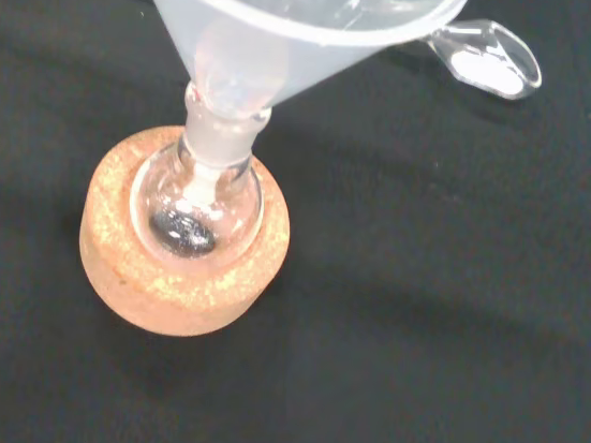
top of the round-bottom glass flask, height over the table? It reaches 9.4 cm.
